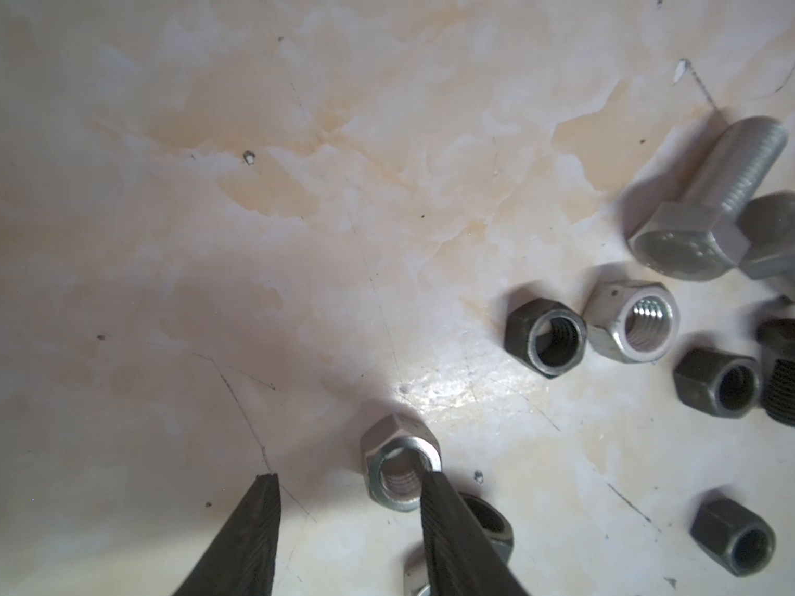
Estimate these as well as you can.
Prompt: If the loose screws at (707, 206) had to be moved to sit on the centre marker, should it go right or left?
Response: left

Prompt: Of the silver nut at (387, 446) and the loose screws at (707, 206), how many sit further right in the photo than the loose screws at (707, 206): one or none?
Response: none

